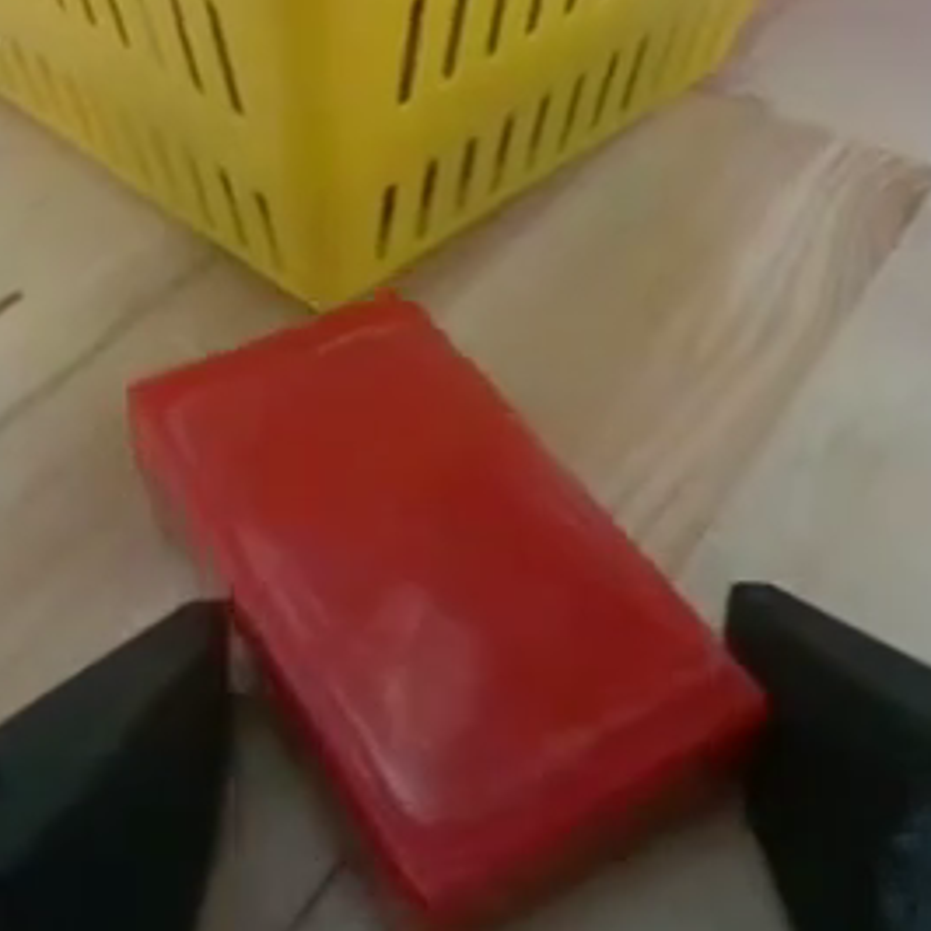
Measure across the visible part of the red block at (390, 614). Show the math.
True span ≈ 3.3 cm
Edge pixels: (268, 682), (593, 502)
Span in pixels = √((593 − 268)² + (682 − 502)²) = 372 px
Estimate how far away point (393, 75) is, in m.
0.117
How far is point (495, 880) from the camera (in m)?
0.082
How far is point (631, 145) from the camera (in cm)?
17.2
